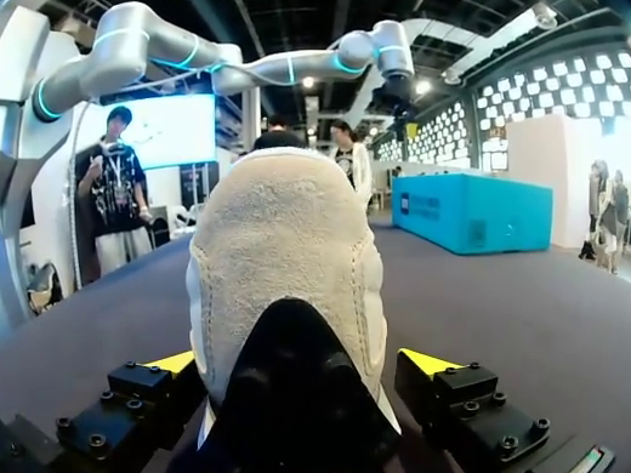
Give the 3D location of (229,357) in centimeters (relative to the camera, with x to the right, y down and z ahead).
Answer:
(-2.7, 3.8, 7.2)

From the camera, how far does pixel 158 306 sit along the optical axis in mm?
236

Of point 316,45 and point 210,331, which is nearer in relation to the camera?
point 210,331

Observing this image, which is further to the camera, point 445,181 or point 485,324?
point 445,181

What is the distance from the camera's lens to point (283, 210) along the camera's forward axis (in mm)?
81

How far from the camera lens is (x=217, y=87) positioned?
638 millimetres

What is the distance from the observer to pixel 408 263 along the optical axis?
362mm

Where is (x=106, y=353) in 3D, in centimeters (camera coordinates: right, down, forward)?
(-17.3, 9.2, 14.1)

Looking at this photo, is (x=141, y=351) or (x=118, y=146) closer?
(x=141, y=351)

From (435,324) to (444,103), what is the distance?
777.4cm

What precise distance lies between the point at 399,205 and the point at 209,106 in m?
1.978

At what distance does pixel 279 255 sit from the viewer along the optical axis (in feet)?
0.257

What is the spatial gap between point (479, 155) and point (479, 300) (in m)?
6.820

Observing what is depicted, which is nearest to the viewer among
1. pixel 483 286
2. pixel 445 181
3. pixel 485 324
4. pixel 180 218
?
pixel 485 324

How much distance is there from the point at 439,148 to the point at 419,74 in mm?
2173

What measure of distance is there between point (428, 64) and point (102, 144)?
254.85 inches

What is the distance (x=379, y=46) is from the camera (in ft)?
1.857

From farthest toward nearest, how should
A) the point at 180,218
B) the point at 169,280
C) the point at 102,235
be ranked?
the point at 180,218
the point at 102,235
the point at 169,280

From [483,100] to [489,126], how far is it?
0.734 m

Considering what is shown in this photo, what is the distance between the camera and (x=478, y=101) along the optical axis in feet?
16.129

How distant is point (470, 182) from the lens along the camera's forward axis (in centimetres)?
36.9

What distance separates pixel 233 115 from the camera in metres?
5.310

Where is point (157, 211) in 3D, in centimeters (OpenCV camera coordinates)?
(-216.6, -39.0, 303.1)
